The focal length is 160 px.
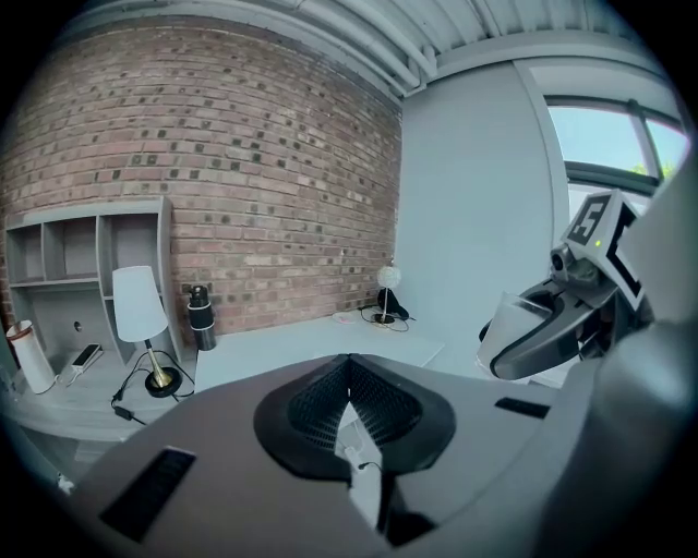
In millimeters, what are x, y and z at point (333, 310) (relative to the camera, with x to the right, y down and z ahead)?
(-94, 208, 1029)

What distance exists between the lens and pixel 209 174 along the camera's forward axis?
481mm

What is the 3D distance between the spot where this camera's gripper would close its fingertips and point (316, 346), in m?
0.646

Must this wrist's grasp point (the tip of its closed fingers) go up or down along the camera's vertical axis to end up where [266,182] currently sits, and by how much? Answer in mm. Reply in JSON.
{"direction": "up", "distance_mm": 482}

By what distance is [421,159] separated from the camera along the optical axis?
106.4 cm

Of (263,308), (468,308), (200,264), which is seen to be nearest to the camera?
(200,264)

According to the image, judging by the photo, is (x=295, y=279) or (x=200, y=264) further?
(x=295, y=279)

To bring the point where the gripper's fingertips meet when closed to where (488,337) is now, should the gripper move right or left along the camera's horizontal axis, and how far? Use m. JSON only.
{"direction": "right", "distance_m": 0.134}

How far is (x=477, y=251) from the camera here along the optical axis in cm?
89.3

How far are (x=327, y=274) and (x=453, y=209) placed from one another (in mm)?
954

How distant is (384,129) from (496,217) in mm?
1028

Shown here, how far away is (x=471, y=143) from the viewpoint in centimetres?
78.7

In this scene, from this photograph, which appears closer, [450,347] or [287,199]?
[287,199]

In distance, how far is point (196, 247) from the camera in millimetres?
517

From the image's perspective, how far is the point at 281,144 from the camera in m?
0.625

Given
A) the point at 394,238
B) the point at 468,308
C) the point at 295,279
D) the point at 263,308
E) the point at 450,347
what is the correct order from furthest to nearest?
1. the point at 394,238
2. the point at 450,347
3. the point at 468,308
4. the point at 295,279
5. the point at 263,308

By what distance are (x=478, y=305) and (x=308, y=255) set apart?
1.108m

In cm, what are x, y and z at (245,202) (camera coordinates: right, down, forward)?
(-43.8, -32.4, 60.4)

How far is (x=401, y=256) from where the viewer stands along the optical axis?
1281 millimetres

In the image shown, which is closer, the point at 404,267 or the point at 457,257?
the point at 457,257

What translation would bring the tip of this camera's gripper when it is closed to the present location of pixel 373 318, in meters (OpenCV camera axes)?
(0.152, 0.206, 0.894)

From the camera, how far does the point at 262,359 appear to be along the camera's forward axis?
545 mm

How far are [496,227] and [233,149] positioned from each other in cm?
145.3

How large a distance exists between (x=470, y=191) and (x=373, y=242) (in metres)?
0.764

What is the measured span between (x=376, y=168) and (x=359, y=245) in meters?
0.579

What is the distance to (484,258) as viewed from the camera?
2.828ft

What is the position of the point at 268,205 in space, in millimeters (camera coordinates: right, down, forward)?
(-358, -328, 668)
